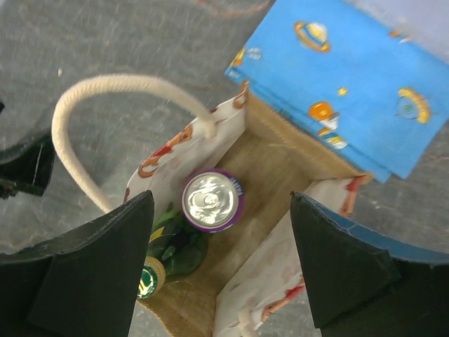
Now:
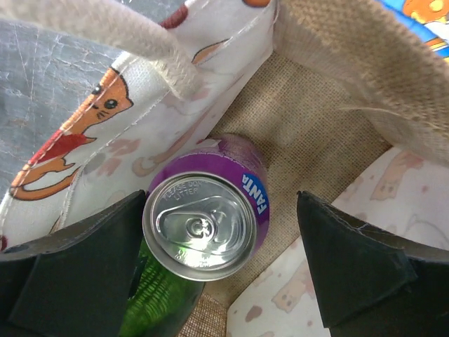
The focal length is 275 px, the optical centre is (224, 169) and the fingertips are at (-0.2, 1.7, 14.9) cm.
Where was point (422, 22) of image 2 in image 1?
[317, 120]
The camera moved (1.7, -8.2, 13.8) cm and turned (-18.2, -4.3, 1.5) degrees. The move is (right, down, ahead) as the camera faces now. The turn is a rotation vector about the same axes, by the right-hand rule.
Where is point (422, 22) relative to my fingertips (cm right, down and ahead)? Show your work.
Same point in image 1: (317, 120)
Lens distortion: small
With the camera's turn undone = (317, 120) rotated by (18.2, 4.3, -1.5) degrees = (351, 14)
Disparity in x = 351 - 422 = -71 px
Pixels from centre = 351 - 224 = 127 px
Depth = (focal length * move right - pixels from centre * move ahead) / disparity = (275 * 1.7 - 127 * 13.8) / (-71) = (467.5 - 1752.6) / (-71) = -1285.1 / (-71) = 18.1 cm
Right of the camera: about 13.2 cm
Down from the camera: about -9.8 cm
Offset = (right, down, depth) - fingertips = (13.2, -9.8, 18.1) - (-0.2, 1.7, 14.9) = (13.4, -11.5, 3.2) cm
Is that point where the fingertips would close? no
